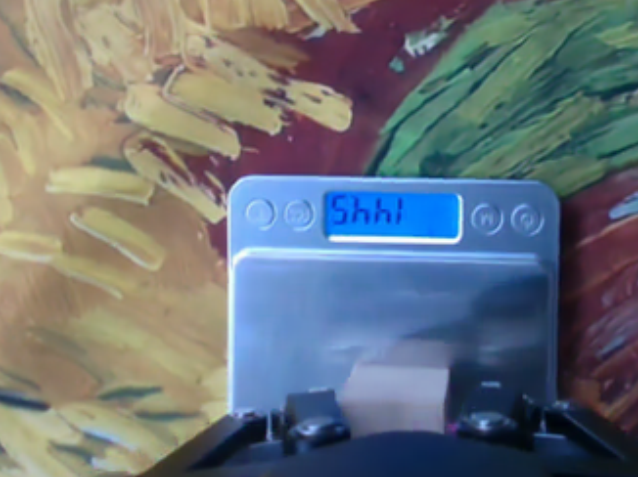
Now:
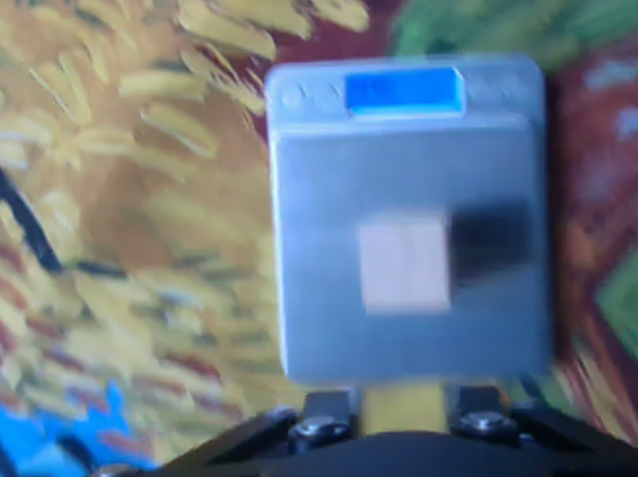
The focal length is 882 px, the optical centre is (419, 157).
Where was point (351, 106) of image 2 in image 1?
[329, 229]
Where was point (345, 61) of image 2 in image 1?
[325, 176]
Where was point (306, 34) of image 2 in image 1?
[277, 131]
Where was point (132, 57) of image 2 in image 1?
[64, 147]
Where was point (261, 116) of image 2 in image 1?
[218, 225]
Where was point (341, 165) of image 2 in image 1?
[310, 297]
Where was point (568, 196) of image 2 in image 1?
[580, 349]
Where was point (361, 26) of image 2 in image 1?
[343, 126]
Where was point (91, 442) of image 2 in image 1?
out of view
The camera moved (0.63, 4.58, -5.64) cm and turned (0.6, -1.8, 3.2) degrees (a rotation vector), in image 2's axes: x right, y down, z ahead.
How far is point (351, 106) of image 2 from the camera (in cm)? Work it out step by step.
In image 1: (329, 229)
Lens distortion: small
Without the rotation = (329, 229) rotated by (-0.6, 1.8, -3.2) degrees = (361, 242)
Disparity in y = 242 - 106 = 136 px
Pixels from centre = 242 - 157 = 85 px
Depth = (focal length * move down - pixels from centre * move ahead) / disparity = (882 * 4.58 - 85 * (-5.64)) / 136 = (4039.56 - (-479.4)) / 136 = 4518.96 / 136 = 33.2 cm
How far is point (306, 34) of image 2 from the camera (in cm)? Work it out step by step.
In image 1: (277, 131)
Lens distortion: small
Without the rotation = (277, 131) rotated by (-0.6, 1.8, -3.2) degrees = (304, 147)
Disparity in y = 147 - 34 = 113 px
Pixels from centre = 147 - 157 = -10 px
Depth = (focal length * move down - pixels from centre * move ahead) / disparity = (882 * 4.58 - (-10) * (-5.64)) / 113 = (4039.56 - 56.4) / 113 = 3983.16 / 113 = 35.2 cm
